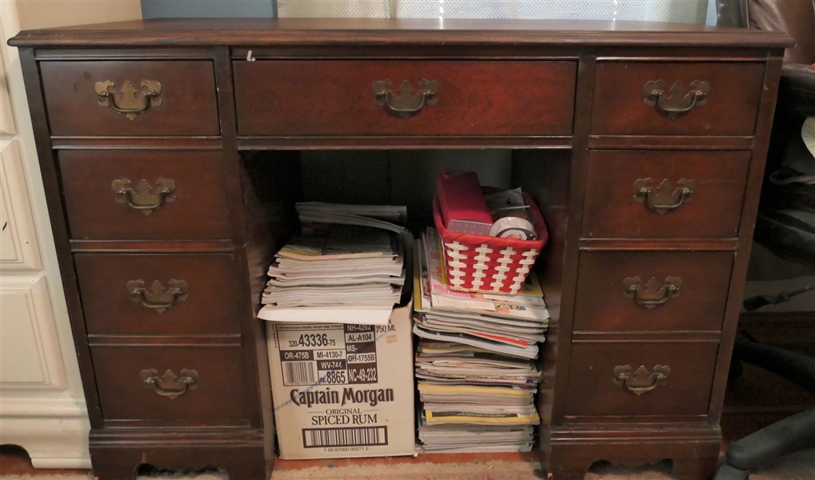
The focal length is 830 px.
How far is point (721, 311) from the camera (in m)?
1.323
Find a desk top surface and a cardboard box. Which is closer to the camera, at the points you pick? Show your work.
Desk top surface: pixel (391, 30), depth ≈ 120.9 cm
Cardboard box: pixel (343, 388), depth ≈ 144.8 cm
Comparison: 120.9 < 144.8
Closer: desk top surface
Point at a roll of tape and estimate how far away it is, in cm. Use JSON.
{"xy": [513, 228], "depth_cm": 137.9}
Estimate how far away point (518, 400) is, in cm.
146.1
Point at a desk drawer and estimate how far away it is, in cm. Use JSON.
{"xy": [420, 112], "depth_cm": 121.3}
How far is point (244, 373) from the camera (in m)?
1.369
